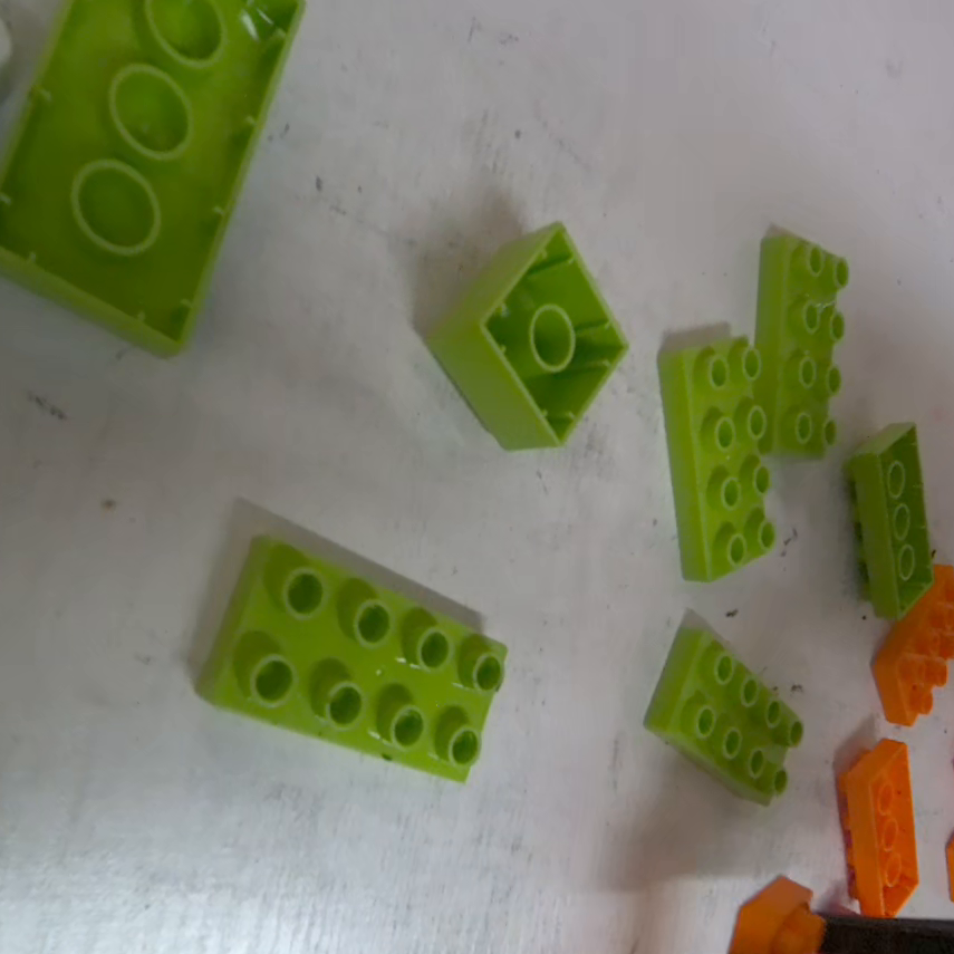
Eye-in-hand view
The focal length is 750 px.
> Taking image rows numbered from the bottom, is the row of the orange brick near (922,647) minus the row of the small green square brick near (527,345) negative or positive?
negative
> If this photo were rotated 90 degrees clockwise, would the small green square brick near (527,345) be below or above the orange brick near (922,647)?
above
> If a depth cutoff kept only the closer of the orange brick near (922,647) and the small green square brick near (527,345), would the orange brick near (922,647) be cut out?
yes
> To give the orange brick near (922,647) more sideways clearance from the small green square brick near (527,345), which way should the orange brick near (922,647) be slid in the image, left or right?
right
